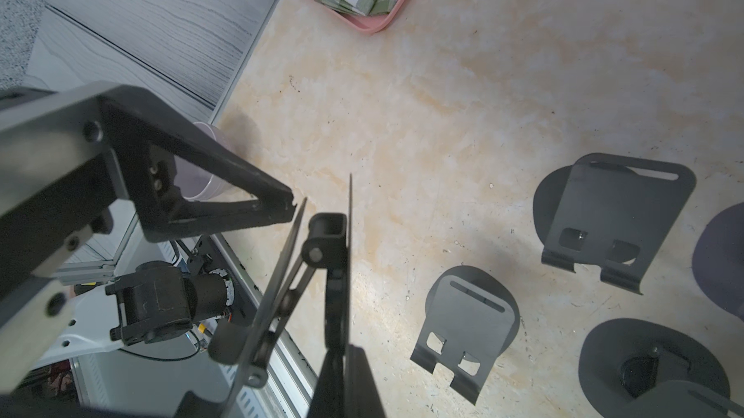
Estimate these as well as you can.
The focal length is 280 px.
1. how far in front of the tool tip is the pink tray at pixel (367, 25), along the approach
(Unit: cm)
I'd say 35.7 cm.
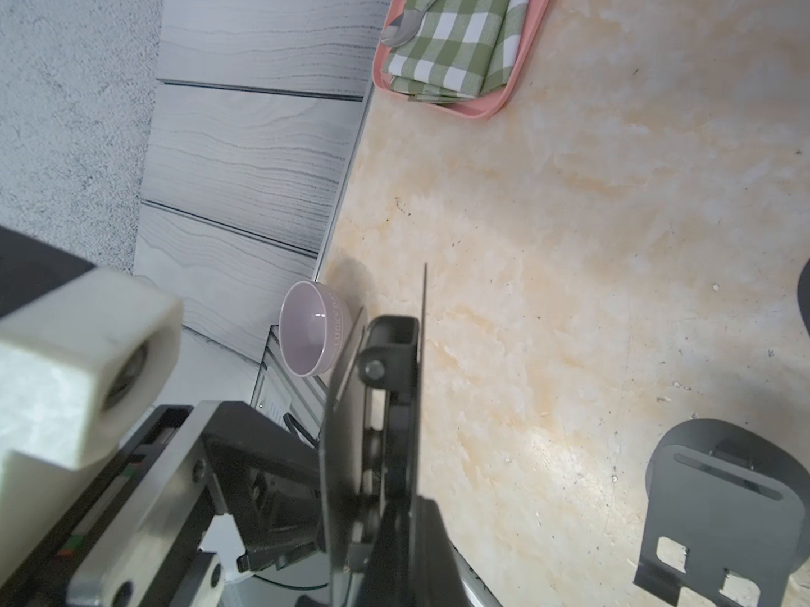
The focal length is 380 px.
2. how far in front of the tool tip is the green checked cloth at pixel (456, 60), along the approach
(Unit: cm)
I'd say 37.1 cm.
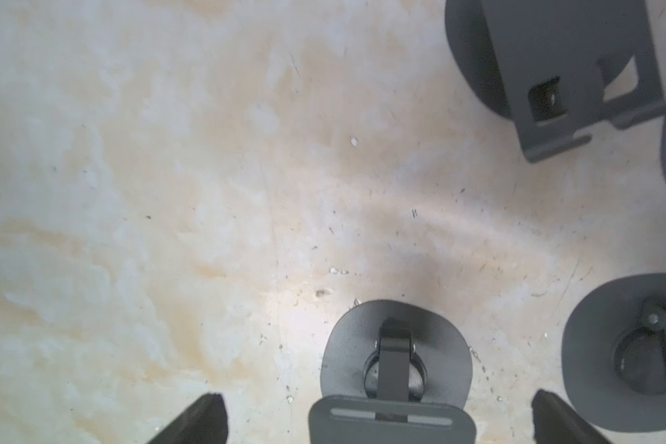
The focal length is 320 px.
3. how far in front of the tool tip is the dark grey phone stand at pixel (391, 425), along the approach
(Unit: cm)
I'd say 0.7 cm.
